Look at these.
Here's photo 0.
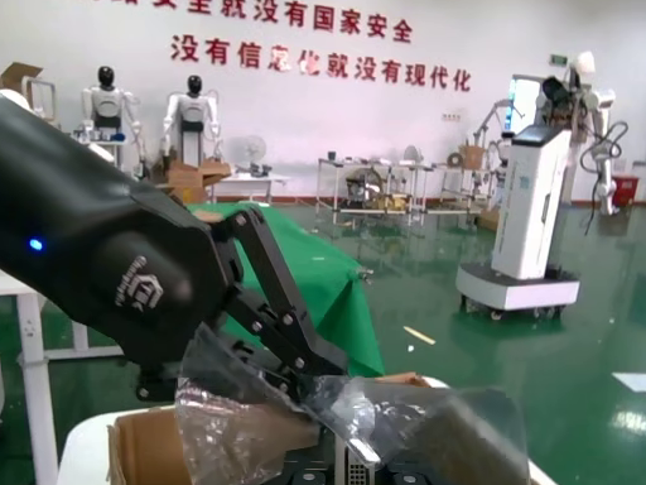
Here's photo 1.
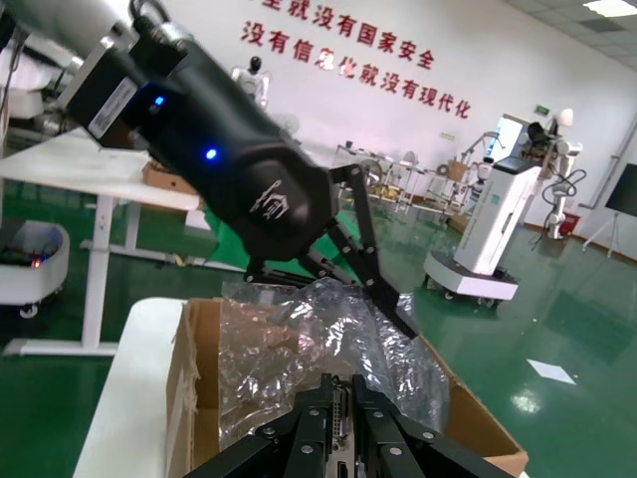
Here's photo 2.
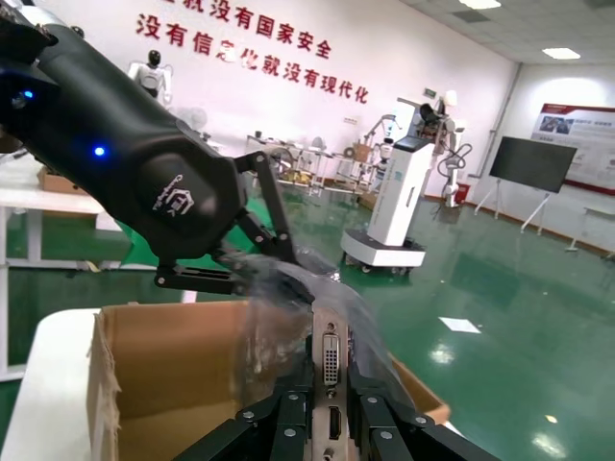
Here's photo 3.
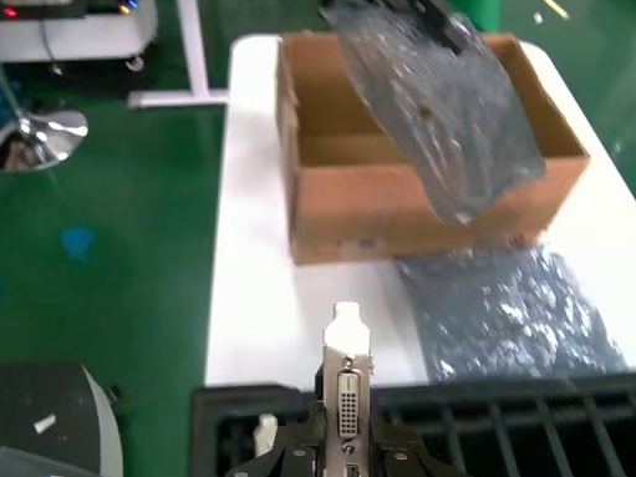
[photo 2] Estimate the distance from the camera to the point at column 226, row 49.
About 5.3 m from the camera.
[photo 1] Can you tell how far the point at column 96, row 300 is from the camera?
It's about 1.4 m away.
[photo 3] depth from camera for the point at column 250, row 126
I'd say 0.7 m.
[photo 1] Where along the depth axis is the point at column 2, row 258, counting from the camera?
Around 1.6 m.
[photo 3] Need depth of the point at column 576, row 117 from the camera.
It's 0.8 m away.
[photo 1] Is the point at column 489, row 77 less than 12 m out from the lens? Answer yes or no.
Yes.
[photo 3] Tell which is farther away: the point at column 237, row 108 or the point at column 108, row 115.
The point at column 108, row 115 is further.
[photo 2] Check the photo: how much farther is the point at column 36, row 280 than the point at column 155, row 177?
That's about 1.8 m.
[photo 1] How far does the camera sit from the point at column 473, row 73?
Its depth is about 5.8 m.
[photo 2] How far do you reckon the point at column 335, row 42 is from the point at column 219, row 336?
Looks like 6.2 m.
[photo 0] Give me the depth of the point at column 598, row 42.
Somewhere near 6.5 m.
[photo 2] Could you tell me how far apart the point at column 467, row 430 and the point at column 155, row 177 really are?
roughly 1.9 m
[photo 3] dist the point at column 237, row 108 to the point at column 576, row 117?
~0.6 m
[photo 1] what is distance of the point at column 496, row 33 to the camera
Roughly 5.7 m.
